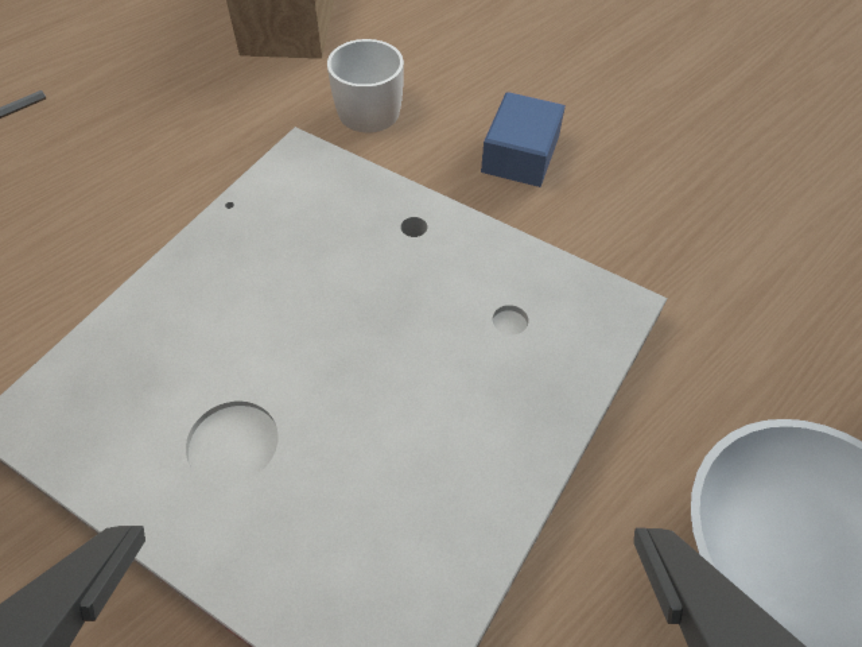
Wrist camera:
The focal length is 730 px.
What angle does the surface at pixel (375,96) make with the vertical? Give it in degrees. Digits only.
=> 1
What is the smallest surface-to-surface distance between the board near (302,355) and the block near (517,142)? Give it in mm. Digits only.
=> 35
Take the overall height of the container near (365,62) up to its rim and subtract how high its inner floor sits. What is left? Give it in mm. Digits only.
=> 25
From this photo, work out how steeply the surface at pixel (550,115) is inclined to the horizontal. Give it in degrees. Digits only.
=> 1
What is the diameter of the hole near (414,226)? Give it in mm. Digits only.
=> 12
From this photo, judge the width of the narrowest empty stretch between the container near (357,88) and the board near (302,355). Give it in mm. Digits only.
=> 25
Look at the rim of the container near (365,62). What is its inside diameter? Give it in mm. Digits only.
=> 35
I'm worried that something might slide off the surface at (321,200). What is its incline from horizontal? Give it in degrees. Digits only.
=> 0
